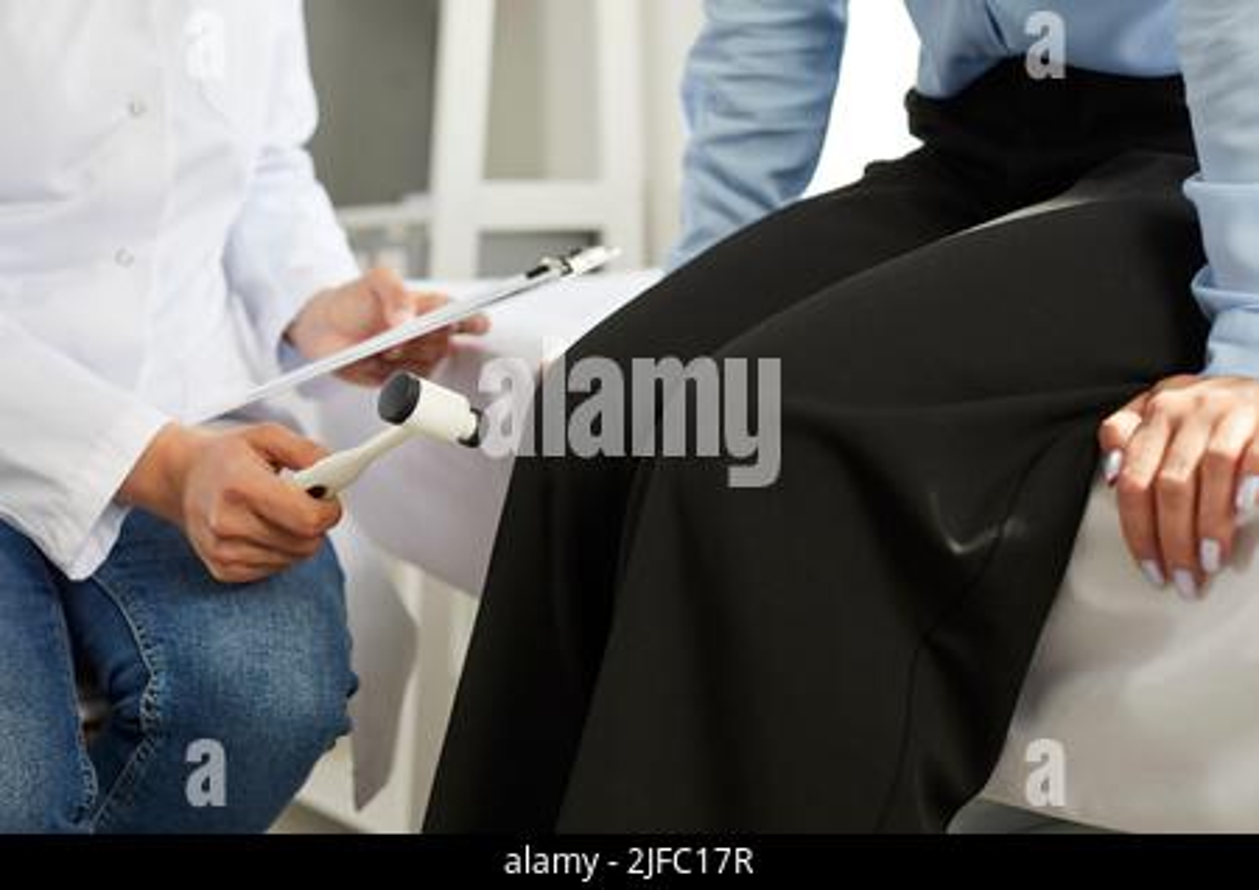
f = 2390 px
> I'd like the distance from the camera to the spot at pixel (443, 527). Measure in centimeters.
157 centimeters.
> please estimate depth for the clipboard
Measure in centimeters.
138 centimeters.
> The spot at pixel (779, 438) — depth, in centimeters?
109 centimeters.
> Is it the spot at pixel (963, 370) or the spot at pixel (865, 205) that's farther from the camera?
The spot at pixel (865, 205).
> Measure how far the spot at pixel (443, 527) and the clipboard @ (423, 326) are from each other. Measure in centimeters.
23 centimeters.
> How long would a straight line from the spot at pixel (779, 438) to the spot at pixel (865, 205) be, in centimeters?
36 centimeters.
